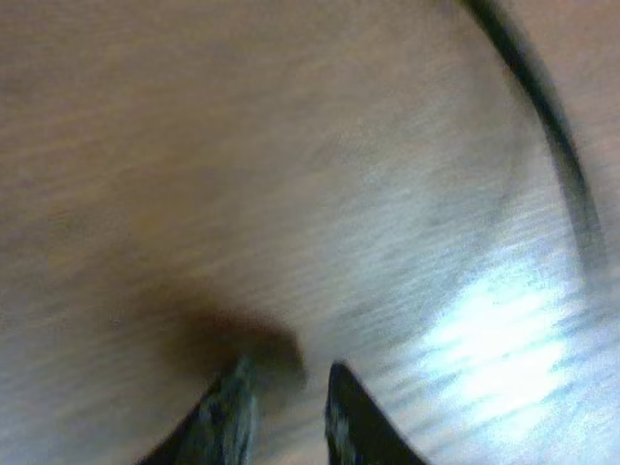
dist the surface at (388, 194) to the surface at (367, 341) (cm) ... 4
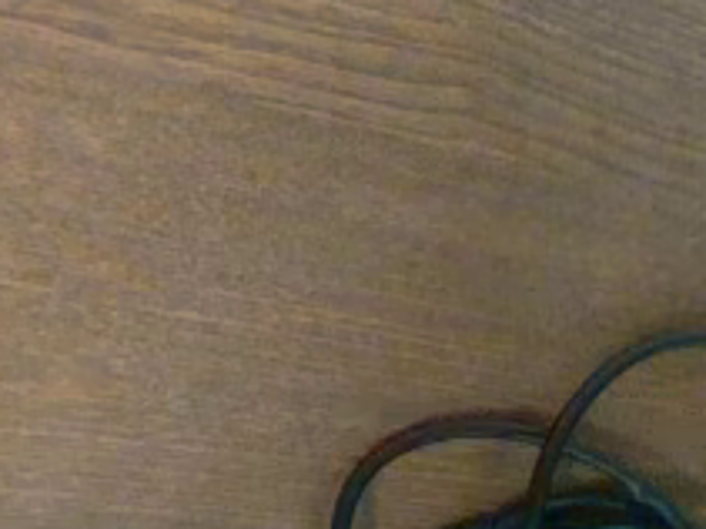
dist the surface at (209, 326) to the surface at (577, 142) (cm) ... 12
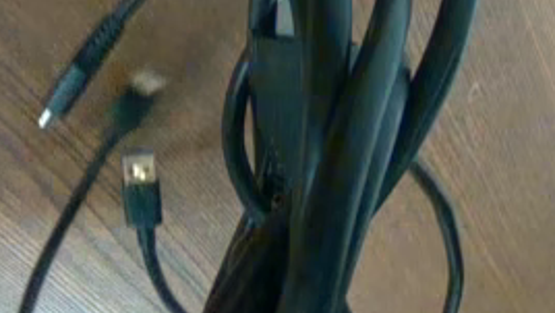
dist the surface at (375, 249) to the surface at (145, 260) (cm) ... 15
